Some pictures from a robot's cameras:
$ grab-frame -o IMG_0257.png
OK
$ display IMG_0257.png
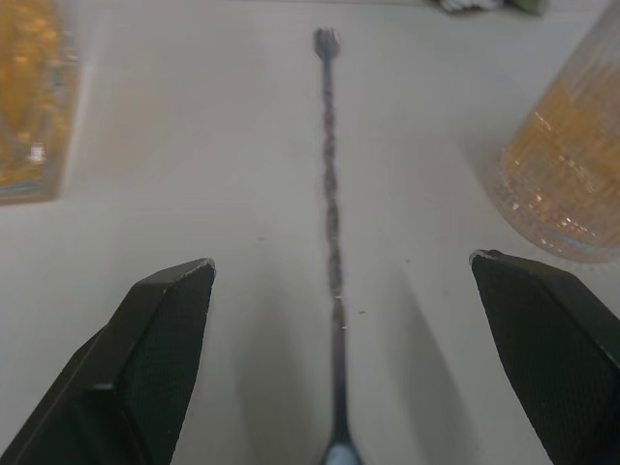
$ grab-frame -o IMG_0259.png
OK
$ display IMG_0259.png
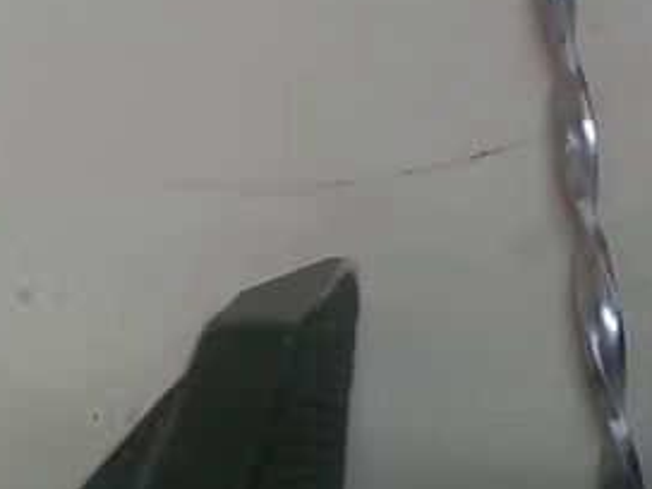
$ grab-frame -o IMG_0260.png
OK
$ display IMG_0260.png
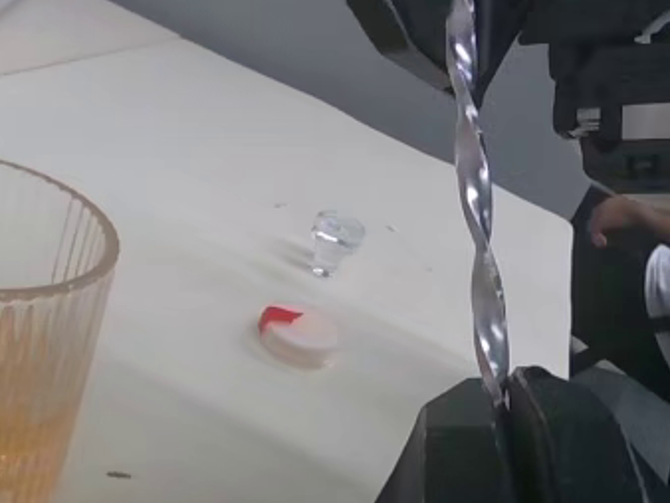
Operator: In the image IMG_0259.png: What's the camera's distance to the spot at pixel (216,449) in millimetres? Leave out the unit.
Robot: 66
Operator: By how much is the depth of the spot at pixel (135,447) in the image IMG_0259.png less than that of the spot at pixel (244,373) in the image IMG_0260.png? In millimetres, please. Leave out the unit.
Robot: 264
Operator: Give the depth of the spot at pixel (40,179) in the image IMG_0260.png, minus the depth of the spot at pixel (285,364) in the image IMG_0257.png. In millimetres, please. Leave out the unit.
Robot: 111
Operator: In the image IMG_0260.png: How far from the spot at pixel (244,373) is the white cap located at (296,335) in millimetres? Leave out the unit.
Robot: 32
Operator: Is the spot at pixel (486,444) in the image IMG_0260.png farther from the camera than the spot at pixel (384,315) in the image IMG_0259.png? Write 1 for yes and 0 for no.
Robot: 0
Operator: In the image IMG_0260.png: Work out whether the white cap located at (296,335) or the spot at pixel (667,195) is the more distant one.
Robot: white cap located at (296,335)
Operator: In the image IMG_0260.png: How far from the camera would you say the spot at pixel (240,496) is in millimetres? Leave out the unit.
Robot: 272
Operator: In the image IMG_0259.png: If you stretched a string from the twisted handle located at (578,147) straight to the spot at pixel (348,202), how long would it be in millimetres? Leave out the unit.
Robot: 27
